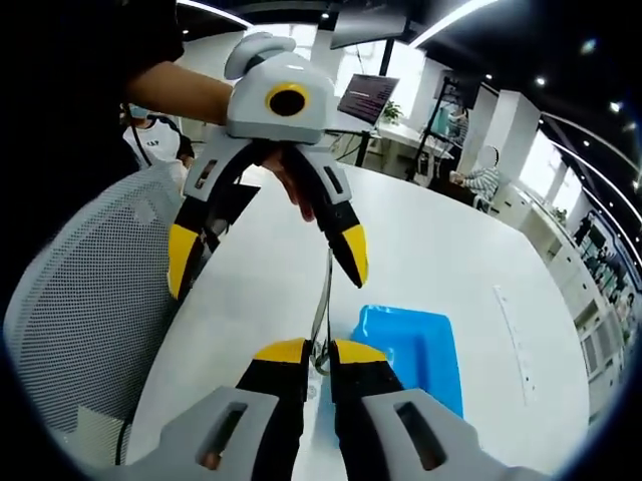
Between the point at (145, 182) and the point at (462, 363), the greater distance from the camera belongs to the point at (462, 363).
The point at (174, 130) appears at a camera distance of 65.2 centimetres.
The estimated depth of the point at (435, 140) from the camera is 171.0 centimetres.
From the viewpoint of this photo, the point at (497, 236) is 57.3 centimetres away.
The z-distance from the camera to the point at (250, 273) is 28.5 centimetres.
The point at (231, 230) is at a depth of 34.1 centimetres.
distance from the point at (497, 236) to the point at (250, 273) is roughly 78.9 centimetres
